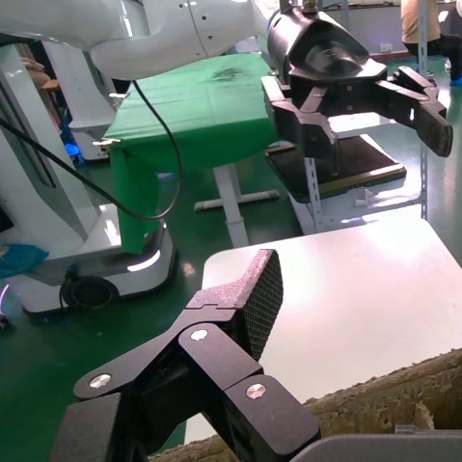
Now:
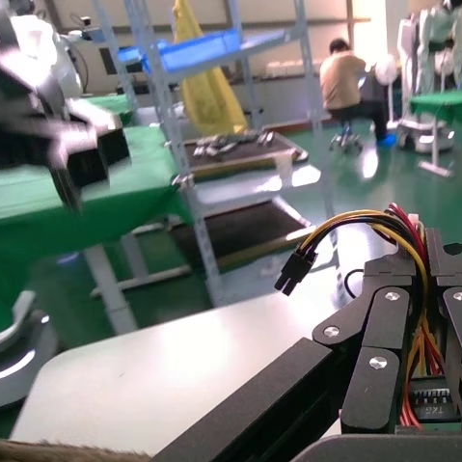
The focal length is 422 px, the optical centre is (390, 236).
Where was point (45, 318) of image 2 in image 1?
[165, 224]
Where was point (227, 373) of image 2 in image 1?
[357, 283]
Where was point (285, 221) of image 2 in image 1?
[375, 156]
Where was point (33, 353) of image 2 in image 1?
[159, 253]
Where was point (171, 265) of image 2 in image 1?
[259, 188]
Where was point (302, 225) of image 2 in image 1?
[390, 161]
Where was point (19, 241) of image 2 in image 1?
[170, 156]
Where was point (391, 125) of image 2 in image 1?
out of view
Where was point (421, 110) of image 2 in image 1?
out of view
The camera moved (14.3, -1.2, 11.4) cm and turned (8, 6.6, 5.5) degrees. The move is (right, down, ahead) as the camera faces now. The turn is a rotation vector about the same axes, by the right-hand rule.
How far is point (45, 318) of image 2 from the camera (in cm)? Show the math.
Match in image 1: (165, 224)
Lens distortion: too large to triangulate
Depth by eye: about 171.1 cm
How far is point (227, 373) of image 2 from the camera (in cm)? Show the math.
Match in image 1: (357, 283)
Lens distortion: small
Corrected for the turn = (357, 283) rotated by (-8, -6.6, -5.5) degrees = (314, 351)
Disparity in x = 314 - 227 = 87 px
Pixels from centre = 314 - 390 = -76 px
Depth = (focal length * move right - pixels from centre * move ahead) / disparity = (422 * 14.3 - (-76) * 11.4) / 87 = (6034.6 - (-866.4)) / 87 = 6901 / 87 = 79.3 cm
